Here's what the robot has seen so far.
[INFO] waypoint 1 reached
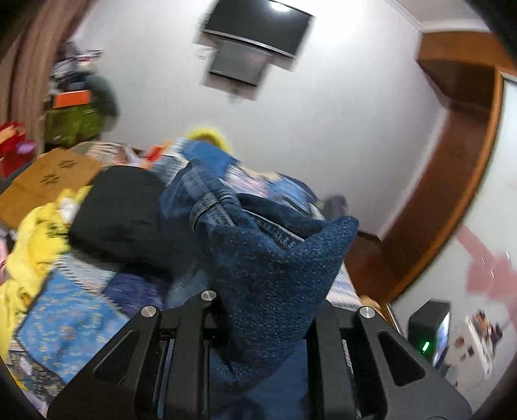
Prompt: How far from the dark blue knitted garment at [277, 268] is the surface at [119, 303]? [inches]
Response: Roughly 14.2 inches in a straight line.

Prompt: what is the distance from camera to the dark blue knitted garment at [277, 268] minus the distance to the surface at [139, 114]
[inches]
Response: About -46.9 inches.

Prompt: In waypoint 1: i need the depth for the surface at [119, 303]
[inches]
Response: Roughly 10.3 inches.

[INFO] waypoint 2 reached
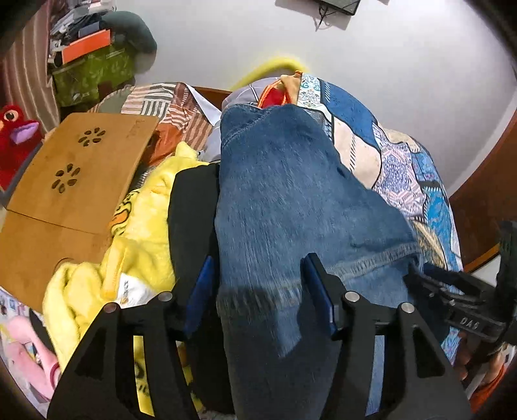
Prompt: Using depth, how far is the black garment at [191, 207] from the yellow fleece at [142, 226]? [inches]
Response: About 3.9 inches, straight-line.

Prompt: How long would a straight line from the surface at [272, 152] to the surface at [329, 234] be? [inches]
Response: That's roughly 2.9 inches.

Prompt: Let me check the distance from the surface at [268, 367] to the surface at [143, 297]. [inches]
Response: approx 4.7 inches

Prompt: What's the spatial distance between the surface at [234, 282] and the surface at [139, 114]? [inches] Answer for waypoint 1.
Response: 67.4 inches

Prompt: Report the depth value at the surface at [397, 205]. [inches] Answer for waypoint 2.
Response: It's about 14.0 inches away.

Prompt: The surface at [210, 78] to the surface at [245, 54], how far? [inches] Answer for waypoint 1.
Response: They're about 12.3 inches apart.

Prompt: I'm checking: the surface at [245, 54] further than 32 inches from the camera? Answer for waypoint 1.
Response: yes

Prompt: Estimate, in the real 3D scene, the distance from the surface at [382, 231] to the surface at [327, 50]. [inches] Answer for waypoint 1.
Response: Just about 78.4 inches.

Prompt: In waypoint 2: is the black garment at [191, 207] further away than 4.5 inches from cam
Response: yes

